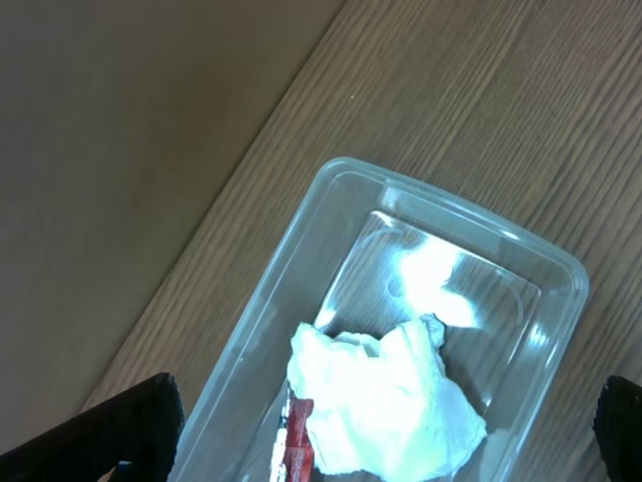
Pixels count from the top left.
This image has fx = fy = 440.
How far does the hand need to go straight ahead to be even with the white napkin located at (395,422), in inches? 6.2 inches.
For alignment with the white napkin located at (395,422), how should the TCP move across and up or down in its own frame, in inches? 0.2 inches right, then 7.1 inches down.
